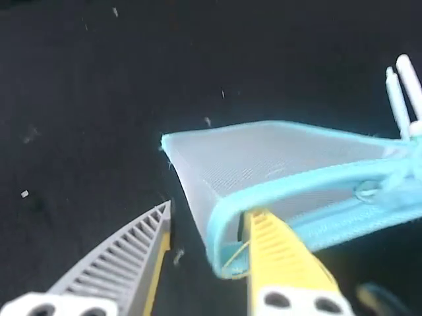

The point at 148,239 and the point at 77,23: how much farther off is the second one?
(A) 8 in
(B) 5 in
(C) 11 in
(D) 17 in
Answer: C
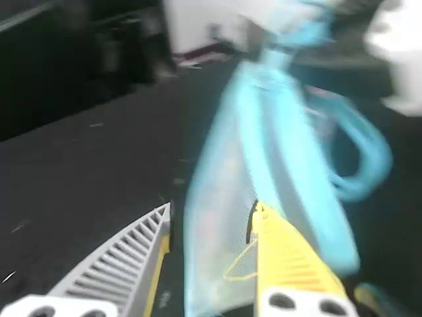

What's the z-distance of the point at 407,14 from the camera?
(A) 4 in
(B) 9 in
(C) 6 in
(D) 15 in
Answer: C
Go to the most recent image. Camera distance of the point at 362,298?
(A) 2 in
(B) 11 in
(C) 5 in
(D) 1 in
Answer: B
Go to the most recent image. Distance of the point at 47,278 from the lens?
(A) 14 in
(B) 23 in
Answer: A
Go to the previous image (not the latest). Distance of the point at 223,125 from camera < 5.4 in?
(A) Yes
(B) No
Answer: B
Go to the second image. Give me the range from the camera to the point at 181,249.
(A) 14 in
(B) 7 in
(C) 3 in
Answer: A
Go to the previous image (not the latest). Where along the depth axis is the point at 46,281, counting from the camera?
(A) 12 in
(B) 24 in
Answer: A
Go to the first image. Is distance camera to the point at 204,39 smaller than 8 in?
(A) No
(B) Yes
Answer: A
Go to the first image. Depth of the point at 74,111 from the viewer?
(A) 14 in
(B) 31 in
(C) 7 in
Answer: A
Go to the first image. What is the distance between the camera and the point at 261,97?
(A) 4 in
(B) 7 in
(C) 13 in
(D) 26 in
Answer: C
